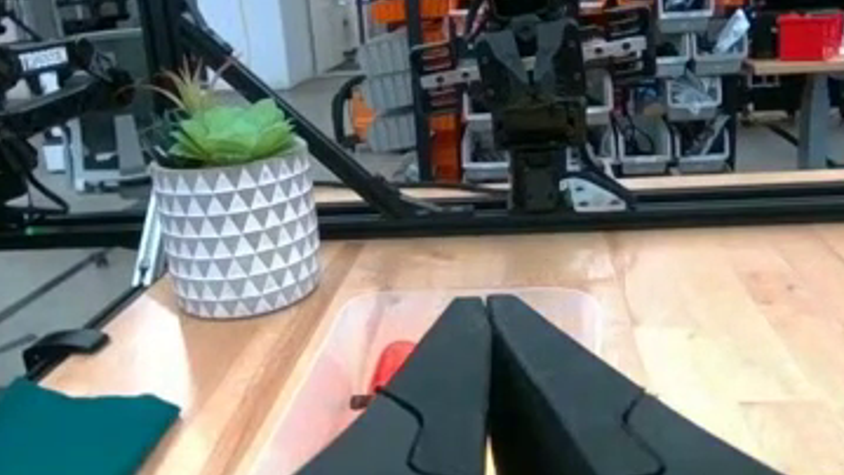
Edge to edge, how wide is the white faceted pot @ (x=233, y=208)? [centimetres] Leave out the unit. 12.5
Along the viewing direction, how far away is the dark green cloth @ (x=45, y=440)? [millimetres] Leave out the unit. 444
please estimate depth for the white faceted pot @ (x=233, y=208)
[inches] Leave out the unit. 23.6
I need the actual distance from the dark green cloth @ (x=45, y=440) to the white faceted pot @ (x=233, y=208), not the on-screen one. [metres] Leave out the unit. 0.219
